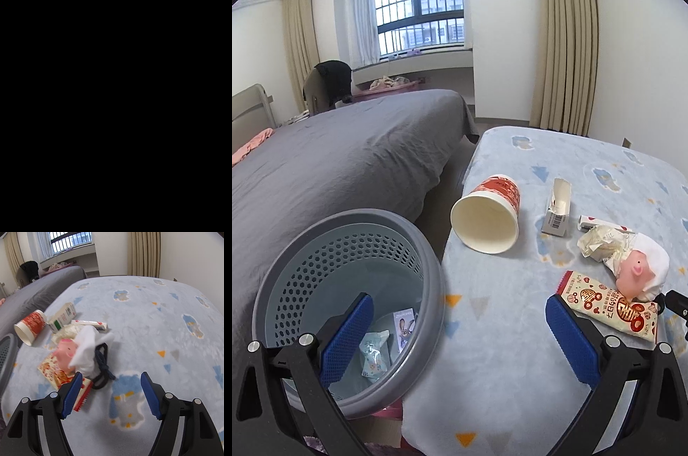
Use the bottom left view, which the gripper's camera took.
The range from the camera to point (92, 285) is 16.0 in.
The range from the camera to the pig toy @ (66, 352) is 5.2 in.
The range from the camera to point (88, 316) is 10.2 in.
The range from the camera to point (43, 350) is 8.1 in.
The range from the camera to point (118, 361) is 6.9 in.
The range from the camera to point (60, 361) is 5.4 in.
